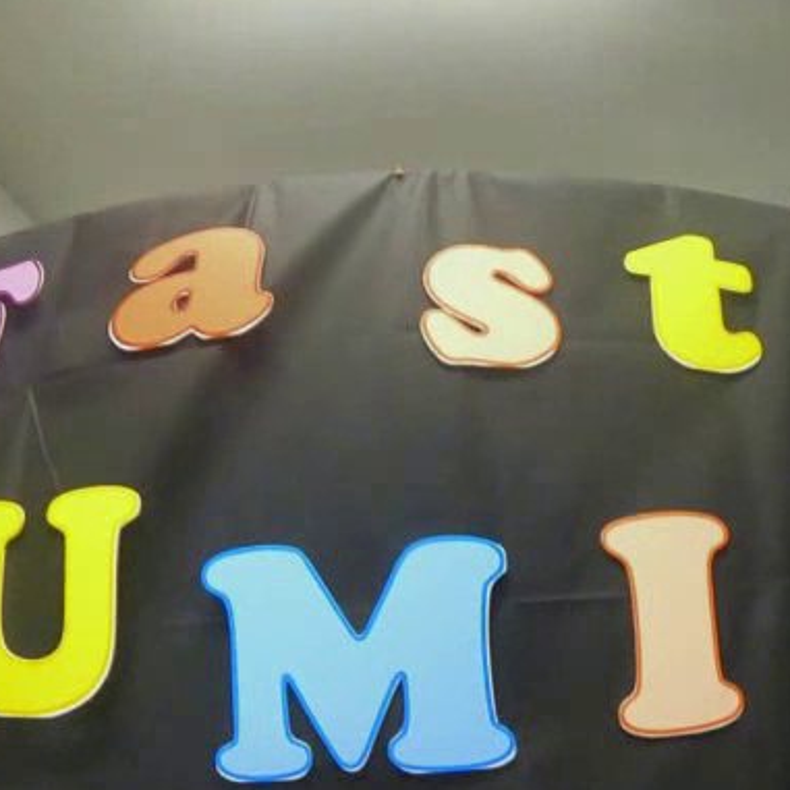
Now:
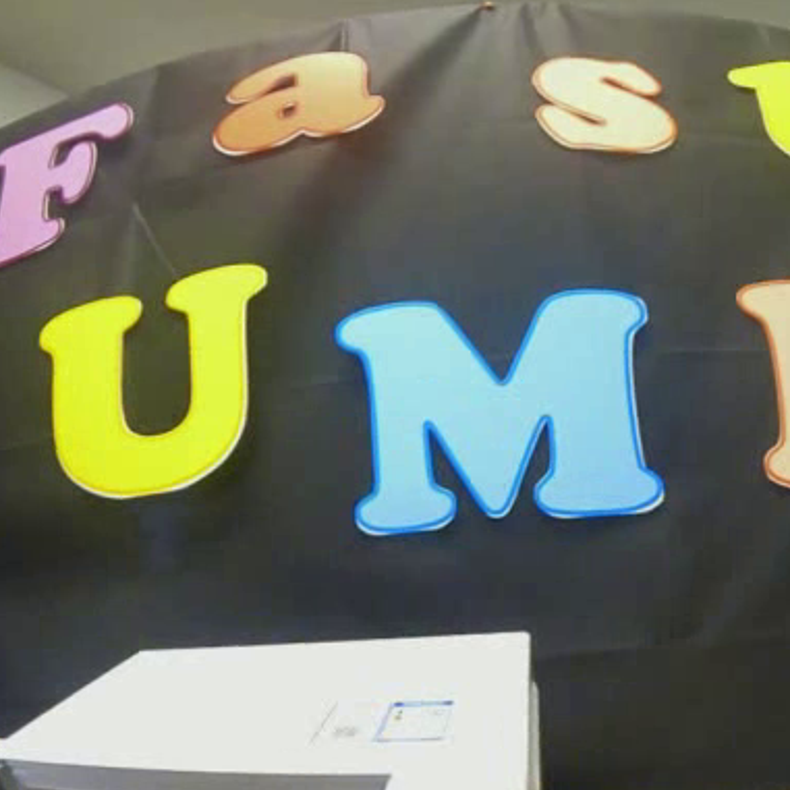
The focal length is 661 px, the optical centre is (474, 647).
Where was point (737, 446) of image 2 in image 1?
[592, 695]
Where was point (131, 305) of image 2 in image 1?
[15, 513]
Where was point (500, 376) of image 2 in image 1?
[358, 630]
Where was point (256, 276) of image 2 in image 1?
[130, 502]
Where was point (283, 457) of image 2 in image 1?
[149, 692]
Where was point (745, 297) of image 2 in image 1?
[609, 535]
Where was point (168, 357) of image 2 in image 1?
[46, 577]
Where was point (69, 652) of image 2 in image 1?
out of view
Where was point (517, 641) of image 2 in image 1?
out of view
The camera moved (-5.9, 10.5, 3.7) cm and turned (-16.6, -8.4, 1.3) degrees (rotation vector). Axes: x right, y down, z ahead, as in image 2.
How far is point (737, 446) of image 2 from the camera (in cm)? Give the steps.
Match in image 1: (592, 695)
Lens distortion: too large to triangulate
Estimated depth ≈ 70.4 cm
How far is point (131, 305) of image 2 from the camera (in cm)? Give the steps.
Match in image 1: (15, 513)
Lens distortion: too large to triangulate
Estimated depth ≈ 63.9 cm
